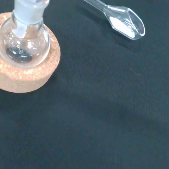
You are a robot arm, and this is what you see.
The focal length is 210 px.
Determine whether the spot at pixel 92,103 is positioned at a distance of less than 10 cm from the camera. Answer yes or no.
no
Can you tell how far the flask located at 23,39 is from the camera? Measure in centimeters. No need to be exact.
19 cm
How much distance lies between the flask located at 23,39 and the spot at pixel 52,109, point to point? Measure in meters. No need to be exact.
0.08 m
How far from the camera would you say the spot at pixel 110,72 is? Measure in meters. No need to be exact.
0.29 m
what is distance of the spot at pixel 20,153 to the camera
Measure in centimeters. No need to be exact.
20 cm
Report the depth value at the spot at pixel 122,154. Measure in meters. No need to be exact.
0.24 m
